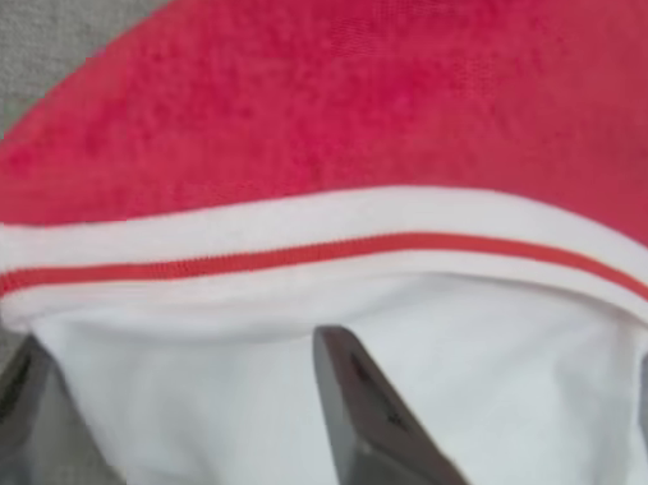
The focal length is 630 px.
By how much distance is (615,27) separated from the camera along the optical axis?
0.15 m

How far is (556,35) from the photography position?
0.480 feet

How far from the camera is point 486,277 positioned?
13.9 centimetres

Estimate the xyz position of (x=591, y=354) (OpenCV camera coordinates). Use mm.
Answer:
(62, 27, 158)

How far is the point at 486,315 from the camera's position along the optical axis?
0.481 ft

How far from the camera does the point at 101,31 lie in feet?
0.45

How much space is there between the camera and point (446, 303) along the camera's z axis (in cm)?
14.2

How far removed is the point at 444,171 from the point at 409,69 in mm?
22

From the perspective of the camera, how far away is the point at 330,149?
12.5cm

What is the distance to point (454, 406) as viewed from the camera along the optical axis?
14.7 cm

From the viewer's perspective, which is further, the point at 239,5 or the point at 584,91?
the point at 584,91

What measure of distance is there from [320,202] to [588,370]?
8.2 cm

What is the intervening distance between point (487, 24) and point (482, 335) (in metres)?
0.07

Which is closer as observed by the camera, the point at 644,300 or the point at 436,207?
the point at 436,207

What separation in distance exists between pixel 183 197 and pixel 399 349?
0.194ft

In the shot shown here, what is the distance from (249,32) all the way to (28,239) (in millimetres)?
57

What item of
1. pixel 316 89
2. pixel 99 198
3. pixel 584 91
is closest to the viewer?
pixel 99 198

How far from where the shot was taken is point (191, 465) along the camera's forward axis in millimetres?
122

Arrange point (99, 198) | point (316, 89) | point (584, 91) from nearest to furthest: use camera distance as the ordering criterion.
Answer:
point (99, 198)
point (316, 89)
point (584, 91)

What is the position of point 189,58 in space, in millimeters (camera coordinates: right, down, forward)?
(-25, -34, 115)

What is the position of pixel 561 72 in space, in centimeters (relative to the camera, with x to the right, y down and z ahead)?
(4.9, -3.6, 14.6)

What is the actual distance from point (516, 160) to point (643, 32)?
0.04 meters

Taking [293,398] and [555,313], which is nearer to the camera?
[293,398]
